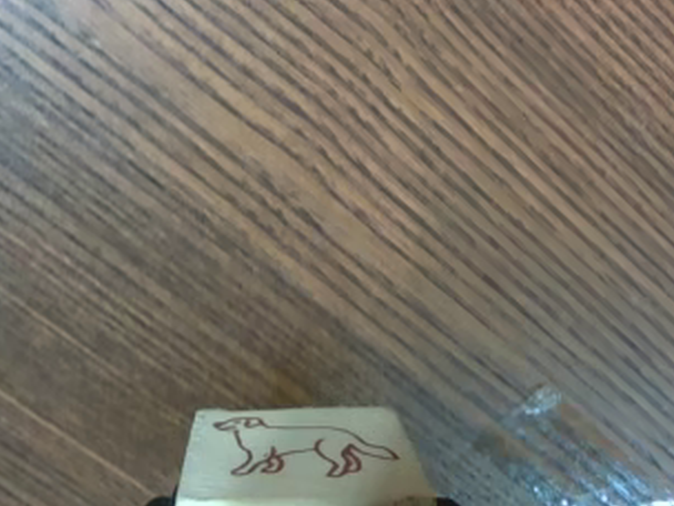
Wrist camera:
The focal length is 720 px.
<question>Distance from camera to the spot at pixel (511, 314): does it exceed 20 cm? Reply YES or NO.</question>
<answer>NO</answer>
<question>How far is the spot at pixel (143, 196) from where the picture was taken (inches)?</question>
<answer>approximately 4.6 in</answer>
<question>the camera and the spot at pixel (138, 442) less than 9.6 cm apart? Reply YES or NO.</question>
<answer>NO</answer>
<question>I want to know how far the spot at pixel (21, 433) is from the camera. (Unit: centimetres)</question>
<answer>approximately 12.0 cm</answer>
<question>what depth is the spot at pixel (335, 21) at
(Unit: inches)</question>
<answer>approximately 4.6 in</answer>
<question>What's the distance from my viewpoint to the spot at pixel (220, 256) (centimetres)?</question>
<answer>approximately 12.0 cm</answer>
